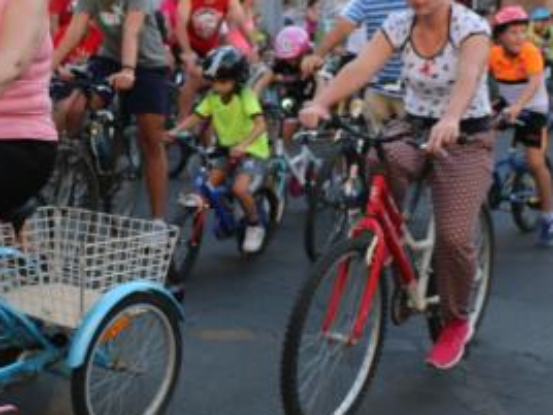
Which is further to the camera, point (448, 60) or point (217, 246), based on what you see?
point (217, 246)

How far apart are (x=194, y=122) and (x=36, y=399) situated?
319 cm

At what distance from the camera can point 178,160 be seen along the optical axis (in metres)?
10.9

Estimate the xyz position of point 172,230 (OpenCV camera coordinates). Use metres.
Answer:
(-0.38, 0.08, 4.18)

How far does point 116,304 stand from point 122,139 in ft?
13.9

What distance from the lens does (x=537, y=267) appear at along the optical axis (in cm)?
754

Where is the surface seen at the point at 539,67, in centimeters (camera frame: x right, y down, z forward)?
(185, -100, 829)

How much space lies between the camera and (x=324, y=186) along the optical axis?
25.0 feet

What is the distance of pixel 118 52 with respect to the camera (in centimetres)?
745

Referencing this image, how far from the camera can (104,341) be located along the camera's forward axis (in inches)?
157

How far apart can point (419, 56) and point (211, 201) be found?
2.46 metres

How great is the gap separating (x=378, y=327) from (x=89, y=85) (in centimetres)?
359

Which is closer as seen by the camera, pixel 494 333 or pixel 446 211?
pixel 446 211

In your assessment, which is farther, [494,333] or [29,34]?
[494,333]

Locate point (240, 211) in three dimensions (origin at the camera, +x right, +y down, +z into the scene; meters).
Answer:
(-0.24, 0.03, 7.60)

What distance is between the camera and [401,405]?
4.75 metres

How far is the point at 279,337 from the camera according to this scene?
566 centimetres

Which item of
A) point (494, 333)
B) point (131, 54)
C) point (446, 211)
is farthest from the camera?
point (131, 54)

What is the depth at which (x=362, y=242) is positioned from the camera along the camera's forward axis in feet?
14.4

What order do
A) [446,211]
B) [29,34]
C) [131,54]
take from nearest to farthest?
1. [29,34]
2. [446,211]
3. [131,54]

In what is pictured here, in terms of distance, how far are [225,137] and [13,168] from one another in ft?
11.9

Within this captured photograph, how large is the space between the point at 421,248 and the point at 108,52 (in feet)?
11.0

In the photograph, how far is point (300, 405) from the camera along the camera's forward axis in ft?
13.6
